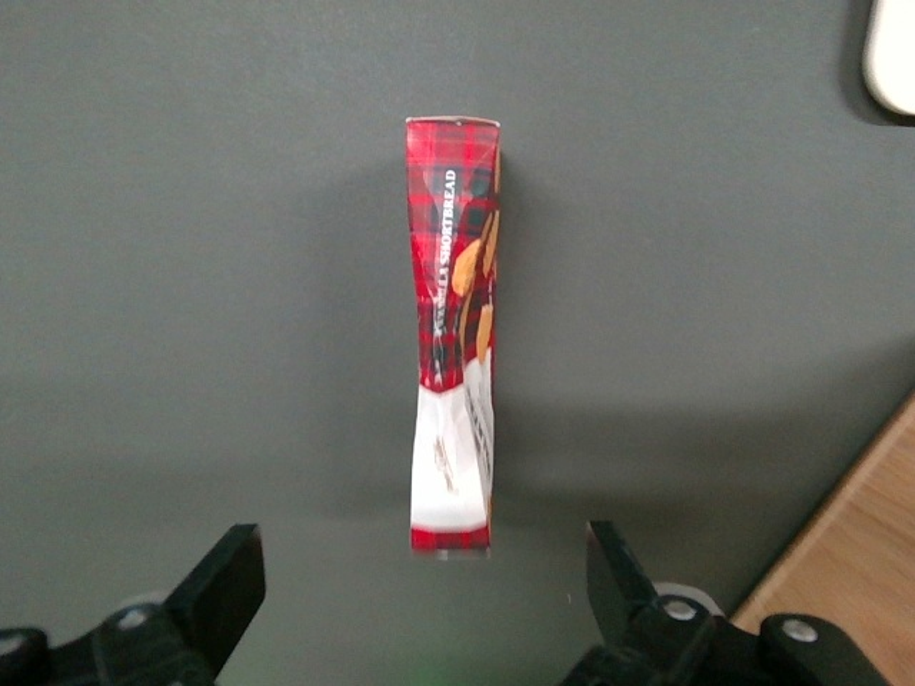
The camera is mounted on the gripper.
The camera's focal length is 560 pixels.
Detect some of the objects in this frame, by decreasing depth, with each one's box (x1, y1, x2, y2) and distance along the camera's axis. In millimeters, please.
brown wooden board: [733, 396, 915, 686], 334 mm
red shortbread box: [406, 117, 500, 550], 236 mm

